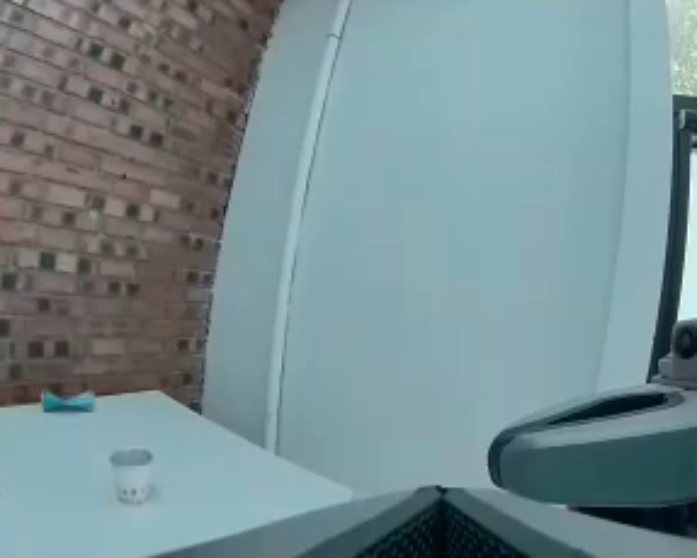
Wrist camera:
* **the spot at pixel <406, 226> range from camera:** 94cm
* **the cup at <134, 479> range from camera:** 56cm
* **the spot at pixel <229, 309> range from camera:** 134cm
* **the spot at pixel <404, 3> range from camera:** 105cm
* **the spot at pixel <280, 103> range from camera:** 132cm
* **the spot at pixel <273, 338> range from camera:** 115cm
